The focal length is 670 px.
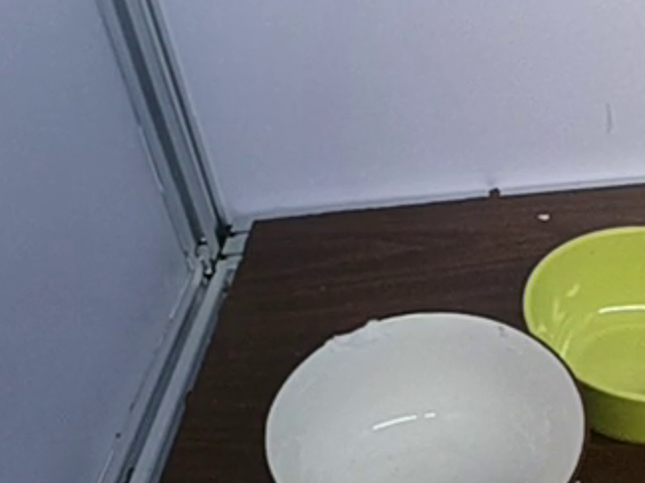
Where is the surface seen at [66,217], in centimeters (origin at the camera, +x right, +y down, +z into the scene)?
(-14.4, -1.4, 35.9)

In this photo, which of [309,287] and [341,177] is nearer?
[309,287]

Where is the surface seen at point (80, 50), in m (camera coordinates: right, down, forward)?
(-0.149, -0.120, 0.387)

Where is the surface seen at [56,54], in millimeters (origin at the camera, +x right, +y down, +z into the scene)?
(-154, -111, 361)

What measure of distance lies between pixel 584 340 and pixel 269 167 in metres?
0.28

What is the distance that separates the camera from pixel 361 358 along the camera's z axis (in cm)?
26.4

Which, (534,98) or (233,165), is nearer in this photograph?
(534,98)

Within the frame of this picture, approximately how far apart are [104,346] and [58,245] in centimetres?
7.0

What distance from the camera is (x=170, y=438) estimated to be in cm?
33.0

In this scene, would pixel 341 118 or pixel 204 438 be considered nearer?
pixel 204 438

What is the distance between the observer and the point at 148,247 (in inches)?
17.94

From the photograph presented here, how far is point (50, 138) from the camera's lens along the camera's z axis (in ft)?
1.15

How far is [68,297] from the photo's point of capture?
350 mm

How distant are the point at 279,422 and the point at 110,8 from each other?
314 mm

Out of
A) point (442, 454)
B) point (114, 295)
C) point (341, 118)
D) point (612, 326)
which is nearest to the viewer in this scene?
point (442, 454)

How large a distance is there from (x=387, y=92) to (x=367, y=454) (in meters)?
0.28

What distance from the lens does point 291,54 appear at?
0.45m

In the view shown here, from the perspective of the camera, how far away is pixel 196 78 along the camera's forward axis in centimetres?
46.9

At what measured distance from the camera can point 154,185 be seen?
18.75 inches

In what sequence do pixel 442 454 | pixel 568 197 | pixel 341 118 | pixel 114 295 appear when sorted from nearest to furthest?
pixel 442 454
pixel 114 295
pixel 568 197
pixel 341 118

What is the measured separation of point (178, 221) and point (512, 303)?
26.4 cm

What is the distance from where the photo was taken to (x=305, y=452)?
0.24 meters

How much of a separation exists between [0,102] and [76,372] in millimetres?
153
